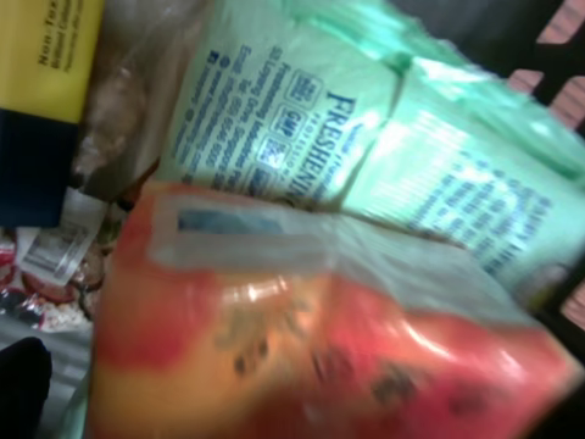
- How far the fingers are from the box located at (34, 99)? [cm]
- The distance separating the box located at (34, 99) from the fingertips is 9.0 cm.
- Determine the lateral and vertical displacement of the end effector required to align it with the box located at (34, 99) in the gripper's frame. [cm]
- Aligning the claw with the box located at (34, 99) in the gripper's own frame takes 5.9 cm to the left and 5.5 cm up.
